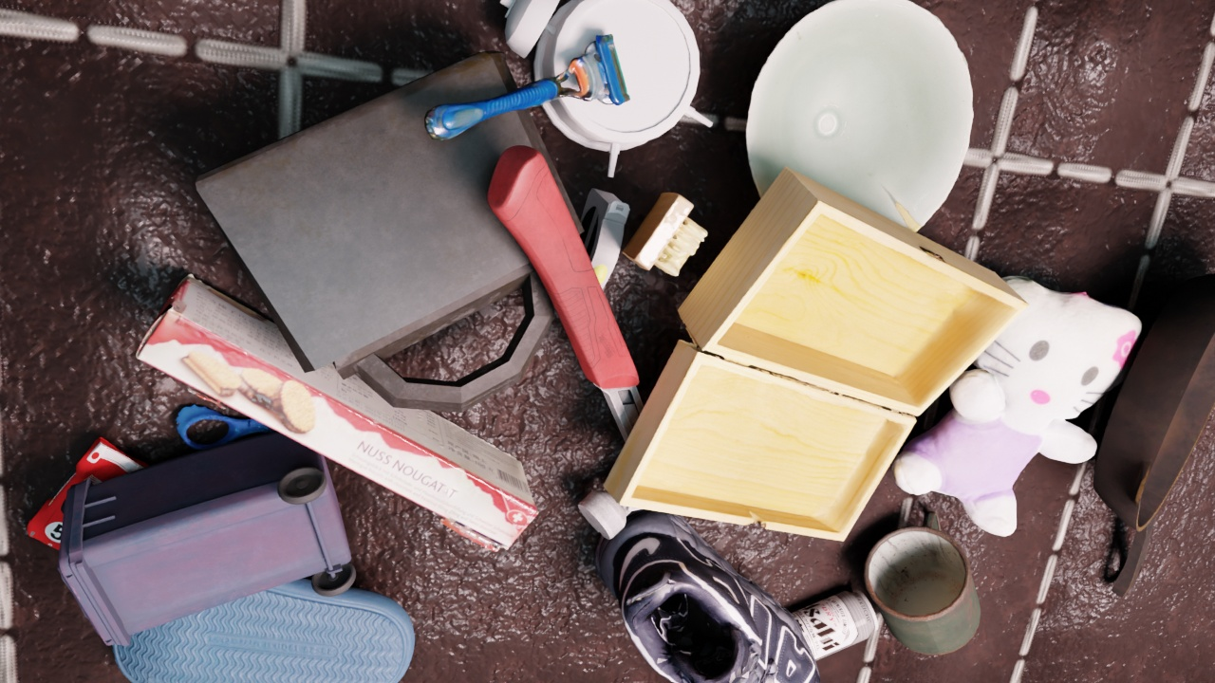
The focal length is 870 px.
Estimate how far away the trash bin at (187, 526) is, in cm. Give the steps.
Edge pixels: (62, 578), (334, 486)
True size ~ 18.8 cm
Size in the image = sqrt((334 - 62)**2 + (578 - 486)**2) = 287 px
Depth = focal length * true size / size in the image = 870 * 18.8 / 287 = 57.0 cm
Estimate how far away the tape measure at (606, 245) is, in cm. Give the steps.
Edge pixels: (619, 199), (600, 286)
True size ~ 6.2 cm
Size in the image = sqrt((619 - 600)**2 + (286 - 199)**2) = 89 px
Depth = focal length * true size / size in the image = 870 * 6.2 / 89 = 60.6 cm
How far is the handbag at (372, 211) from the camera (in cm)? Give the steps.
Edge pixels: (255, 282), (546, 150)
True size ~ 20.5 cm
Size in the image = sqrt((546 - 255)**2 + (282 - 150)**2) = 320 px
Depth = focal length * true size / size in the image = 870 * 20.5 / 320 = 55.7 cm
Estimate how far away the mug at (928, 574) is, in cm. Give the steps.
Edge pixels: (891, 531), (960, 647)
True size ~ 11.7 cm
Size in the image = sqrt((960 - 891)**2 + (647 - 531)**2) = 135 px
Depth = focal length * true size / size in the image = 870 * 11.7 / 135 = 75.4 cm
